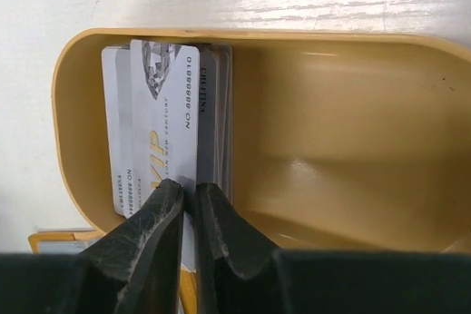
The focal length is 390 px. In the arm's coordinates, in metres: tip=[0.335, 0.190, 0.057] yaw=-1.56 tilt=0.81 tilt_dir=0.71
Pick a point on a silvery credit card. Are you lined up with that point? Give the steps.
Silvery credit card: at (165, 63)
Going straight down, the gripper lands at: (228, 168)
Error right in the image ~ -0.014 m
Error up in the image ~ 0.047 m
Image right, in the arm's axes = (cos(yaw), sin(yaw)) = (cos(-1.56), sin(-1.56)) = (0.011, -1.000)
Image up, in the arm's axes = (-sin(yaw), cos(yaw)) = (1.000, 0.011)
Move = error right * image right + error up * image up = -0.014 * (0.011, -1.000) + 0.047 * (1.000, 0.011) = (0.047, 0.015) m
New position = tip + move = (0.335, 0.190) + (0.047, 0.015) = (0.382, 0.205) m
Distance to move = sqrt(0.047**2 + 0.015**2) = 0.049 m
Lined up (within 0.02 m)? 0.049 >= 0.02, so no
